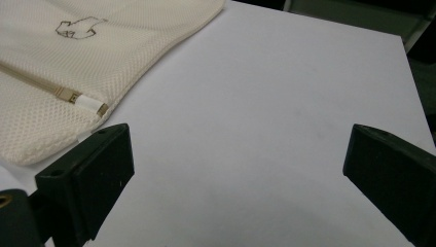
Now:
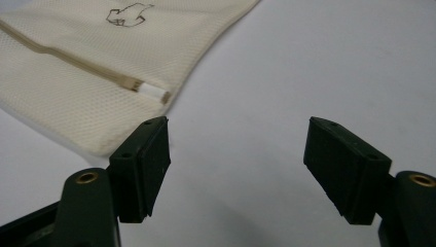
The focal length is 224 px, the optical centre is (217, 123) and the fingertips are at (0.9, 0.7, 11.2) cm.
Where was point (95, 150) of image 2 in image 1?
[17, 160]
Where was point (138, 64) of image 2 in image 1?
[78, 76]
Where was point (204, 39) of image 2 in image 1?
[150, 54]
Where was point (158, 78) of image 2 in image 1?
[97, 91]
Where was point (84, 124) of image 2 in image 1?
[12, 134]
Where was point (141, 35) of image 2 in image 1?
[88, 48]
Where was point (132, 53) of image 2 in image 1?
[77, 65]
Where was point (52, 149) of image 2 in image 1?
out of view
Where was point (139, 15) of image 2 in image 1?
[90, 29]
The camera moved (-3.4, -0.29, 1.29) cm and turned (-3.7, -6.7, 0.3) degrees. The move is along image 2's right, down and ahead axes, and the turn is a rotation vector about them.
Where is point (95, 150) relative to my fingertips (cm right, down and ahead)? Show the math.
Same point in image 1: (17, 160)
Lens distortion: small
Without the rotation = (17, 160) rotated by (3.7, 6.7, -0.3) degrees = (61, 144)
Disparity in x = 61 - 95 = -34 px
Pixels from centre = 61 - 217 = -156 px
Depth = (focal length * move right - pixels from centre * move ahead) / disparity = (224 * (-3.4) - (-156) * 1.29) / (-34) = (-761.6 - (-201.24)) / (-34) = -560.36 / (-34) = 16.5 cm
Right of the camera = (x - centre x) * depth / focal length = (95 - 217) * 16.5 / 224 = -9.0 cm
Down from the camera = (y - centre y) * depth / focal length = (150 - 123) * 16.5 / 224 = 2.0 cm
From the fingertips = (right, down, depth) - fingertips = (-9.0, 2.0, 16.5) - (0.9, 0.7, 11.2) = (-9.9, 1.3, 5.3) cm
Would the fingertips close on that exact spot? no
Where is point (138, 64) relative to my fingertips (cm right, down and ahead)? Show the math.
Same point in image 1: (78, 76)
Lens distortion: small
Without the rotation = (78, 76) rotated by (3.7, 6.7, -0.3) degrees = (110, 65)
Disparity in x = 110 - 138 = -28 px
Pixels from centre = 110 - 217 = -107 px
Depth = (focal length * move right - pixels from centre * move ahead) / disparity = (224 * (-3.4) - (-107) * 1.29) / (-28) = (-761.6 - (-138.03)) / (-28) = -623.57 / (-28) = 22.3 cm
Right of the camera = (x - centre x) * depth / focal length = (138 - 217) * 22.3 / 224 = -7.9 cm
Down from the camera = (y - centre y) * depth / focal length = (64 - 123) * 22.3 / 224 = -5.9 cm
From the fingertips = (right, down, depth) - fingertips = (-7.9, -5.9, 22.3) - (0.9, 0.7, 11.2) = (-8.8, -6.6, 11.1) cm
Would the fingertips close on that exact spot? no
